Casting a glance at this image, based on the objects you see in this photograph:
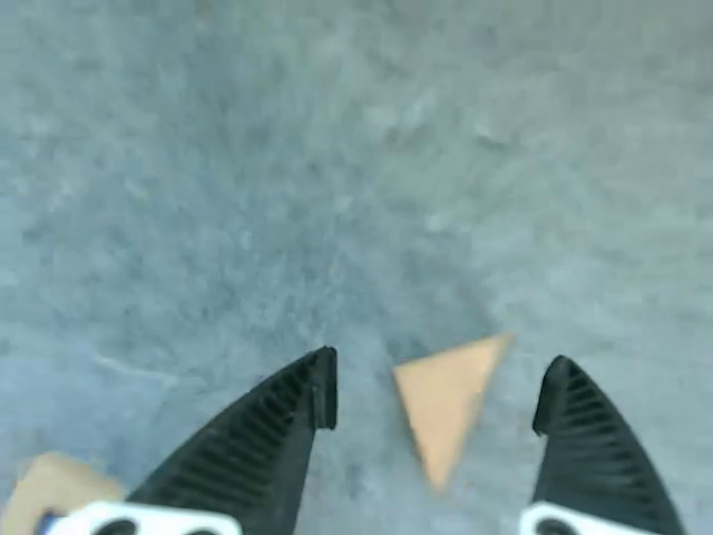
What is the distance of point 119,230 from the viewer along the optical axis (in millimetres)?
160

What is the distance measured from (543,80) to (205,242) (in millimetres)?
121

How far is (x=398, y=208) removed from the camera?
0.159m

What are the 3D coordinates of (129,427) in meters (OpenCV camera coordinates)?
(-0.071, 0.047, 0.149)

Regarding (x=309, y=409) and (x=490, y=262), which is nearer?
(x=309, y=409)

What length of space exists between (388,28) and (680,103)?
9.8 centimetres

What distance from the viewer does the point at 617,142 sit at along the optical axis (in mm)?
161

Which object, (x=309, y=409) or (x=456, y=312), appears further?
(x=456, y=312)

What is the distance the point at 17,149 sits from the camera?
0.166 metres

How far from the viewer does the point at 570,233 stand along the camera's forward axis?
157mm

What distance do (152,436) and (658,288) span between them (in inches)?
6.22

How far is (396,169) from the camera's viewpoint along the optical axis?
16.2 centimetres

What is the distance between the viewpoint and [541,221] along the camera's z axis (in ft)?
0.518

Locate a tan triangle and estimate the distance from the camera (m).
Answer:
[446, 407], 0.148 m

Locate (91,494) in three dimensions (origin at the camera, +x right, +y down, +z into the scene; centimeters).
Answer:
(-7.7, 6.2, 13.8)

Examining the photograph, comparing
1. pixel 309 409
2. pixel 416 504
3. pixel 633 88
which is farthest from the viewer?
pixel 633 88

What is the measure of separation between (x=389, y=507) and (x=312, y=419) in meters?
0.055

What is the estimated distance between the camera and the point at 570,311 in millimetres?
153
